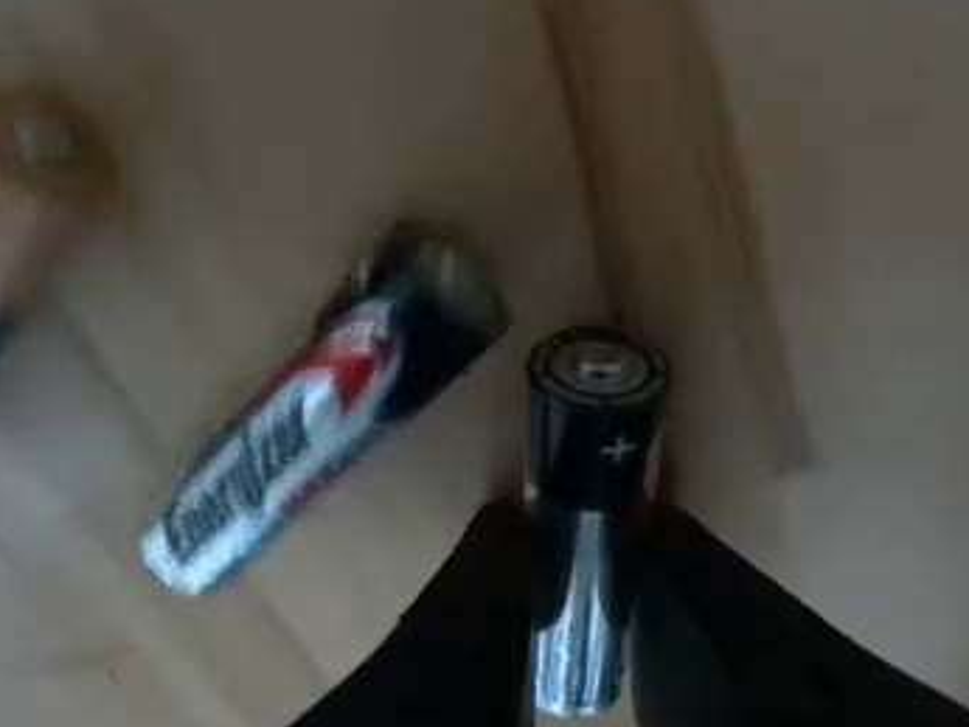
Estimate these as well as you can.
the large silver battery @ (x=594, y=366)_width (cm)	1.1
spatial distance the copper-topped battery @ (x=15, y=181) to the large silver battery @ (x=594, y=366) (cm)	5.9
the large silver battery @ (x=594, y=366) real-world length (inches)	1.8
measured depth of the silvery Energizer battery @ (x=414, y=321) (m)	0.092
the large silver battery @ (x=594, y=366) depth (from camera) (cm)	9.3
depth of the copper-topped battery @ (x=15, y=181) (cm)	8.6
